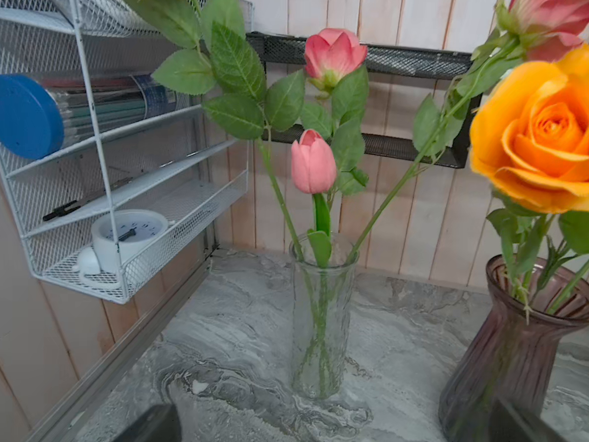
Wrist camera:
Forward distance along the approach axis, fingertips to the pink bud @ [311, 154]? around 18.2 cm
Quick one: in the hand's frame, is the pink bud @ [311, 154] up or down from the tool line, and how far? up: 2.1 cm
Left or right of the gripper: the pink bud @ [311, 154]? left
